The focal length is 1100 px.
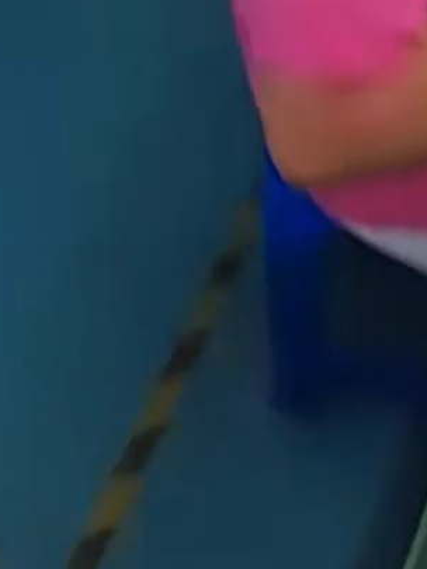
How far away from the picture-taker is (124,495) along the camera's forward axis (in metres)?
1.530

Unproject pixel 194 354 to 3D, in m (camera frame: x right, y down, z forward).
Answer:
(-0.029, 0.111, 1.735)

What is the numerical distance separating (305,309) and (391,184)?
0.765 m

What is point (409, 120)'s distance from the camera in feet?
2.118

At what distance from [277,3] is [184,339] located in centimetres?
99.3

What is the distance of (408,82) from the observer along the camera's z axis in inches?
24.79

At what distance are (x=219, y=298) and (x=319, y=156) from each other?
1.044 metres

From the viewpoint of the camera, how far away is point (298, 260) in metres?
1.666

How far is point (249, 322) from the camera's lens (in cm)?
170.9

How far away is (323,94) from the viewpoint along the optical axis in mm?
657

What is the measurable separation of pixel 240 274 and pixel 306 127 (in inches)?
40.43

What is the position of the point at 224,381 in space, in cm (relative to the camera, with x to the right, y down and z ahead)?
(1.7, 15.1, 170.4)

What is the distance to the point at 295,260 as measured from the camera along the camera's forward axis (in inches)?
65.53

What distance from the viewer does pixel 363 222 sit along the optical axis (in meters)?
1.001

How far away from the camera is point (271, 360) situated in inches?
66.65

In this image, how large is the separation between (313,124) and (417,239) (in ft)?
1.130

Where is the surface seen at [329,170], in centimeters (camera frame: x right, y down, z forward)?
(7.4, -7.2, 70.0)
